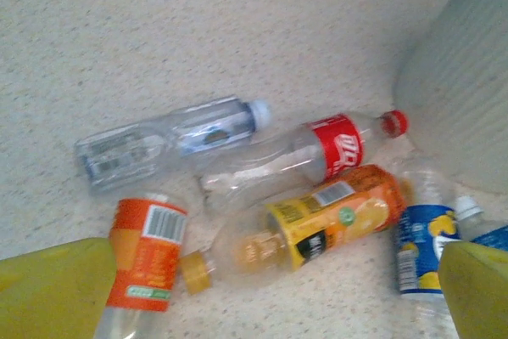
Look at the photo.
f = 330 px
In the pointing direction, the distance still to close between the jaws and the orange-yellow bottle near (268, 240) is 5 inches.
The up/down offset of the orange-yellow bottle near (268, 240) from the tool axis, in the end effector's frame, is 5 inches down.
